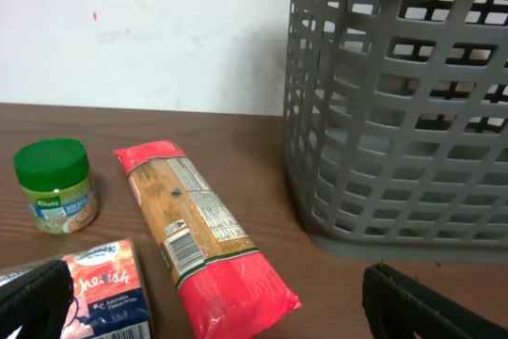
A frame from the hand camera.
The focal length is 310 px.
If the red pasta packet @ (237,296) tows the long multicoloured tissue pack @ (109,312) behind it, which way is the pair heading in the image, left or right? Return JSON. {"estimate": "right"}
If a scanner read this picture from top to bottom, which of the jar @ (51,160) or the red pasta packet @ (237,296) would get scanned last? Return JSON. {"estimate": "the red pasta packet"}
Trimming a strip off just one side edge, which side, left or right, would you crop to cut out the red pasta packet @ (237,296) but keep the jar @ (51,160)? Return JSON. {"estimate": "right"}
